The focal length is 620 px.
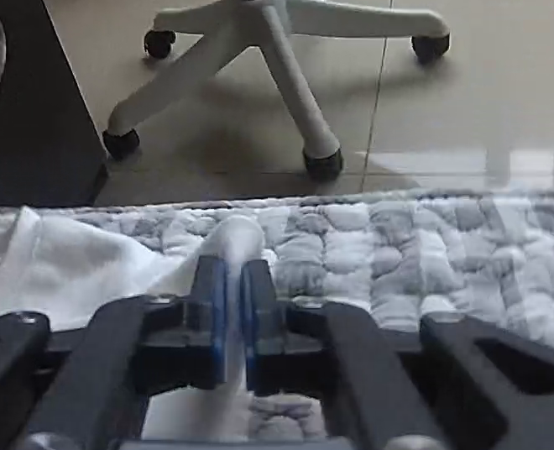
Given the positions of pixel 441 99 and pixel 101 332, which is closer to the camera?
pixel 101 332

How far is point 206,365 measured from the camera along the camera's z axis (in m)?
0.095

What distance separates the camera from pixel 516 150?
811 millimetres

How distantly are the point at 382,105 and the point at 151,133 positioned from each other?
0.371 m

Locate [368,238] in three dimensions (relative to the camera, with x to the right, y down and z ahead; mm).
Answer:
(34, 6, 233)

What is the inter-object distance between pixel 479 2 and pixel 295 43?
36.6 centimetres

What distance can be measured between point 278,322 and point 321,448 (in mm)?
41

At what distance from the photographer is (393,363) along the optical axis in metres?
0.081

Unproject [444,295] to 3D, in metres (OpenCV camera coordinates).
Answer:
(0.057, 0.025, 0.207)

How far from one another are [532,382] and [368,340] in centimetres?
2.4

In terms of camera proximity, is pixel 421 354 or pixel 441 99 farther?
pixel 441 99

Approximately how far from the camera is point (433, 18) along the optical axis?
922mm

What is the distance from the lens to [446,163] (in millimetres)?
822

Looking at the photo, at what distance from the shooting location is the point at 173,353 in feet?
0.305

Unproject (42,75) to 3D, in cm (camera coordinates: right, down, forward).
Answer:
(-29.2, -18.0, 72.2)

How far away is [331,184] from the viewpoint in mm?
837

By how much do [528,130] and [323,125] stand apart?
29.8cm

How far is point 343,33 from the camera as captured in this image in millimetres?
951

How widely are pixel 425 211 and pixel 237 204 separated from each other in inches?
3.21

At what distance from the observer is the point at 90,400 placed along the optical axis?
0.226 ft
